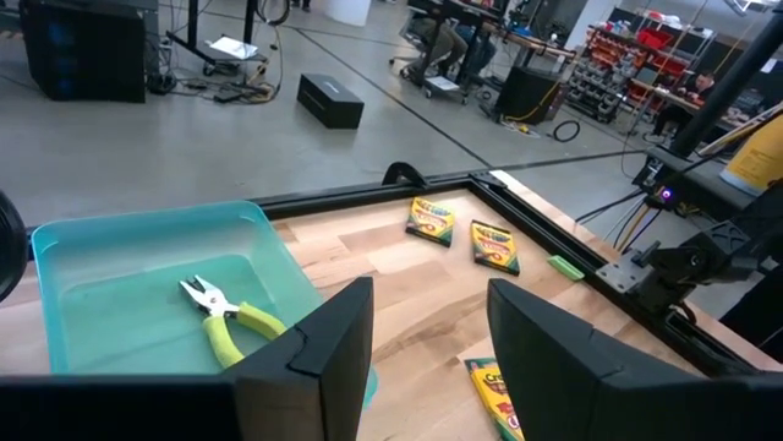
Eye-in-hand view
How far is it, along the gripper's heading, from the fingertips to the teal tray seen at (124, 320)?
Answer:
19.6 cm
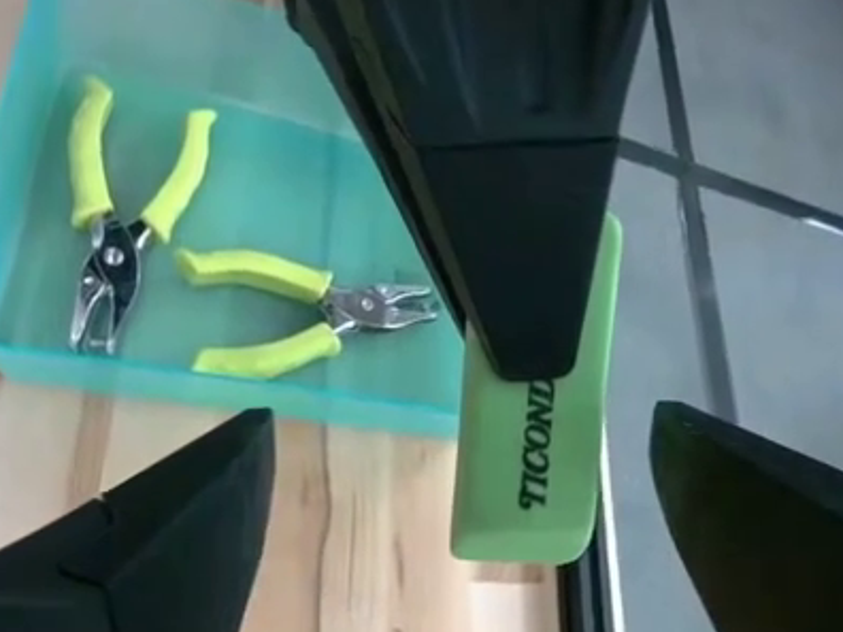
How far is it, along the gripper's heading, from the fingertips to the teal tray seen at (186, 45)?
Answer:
27.2 cm
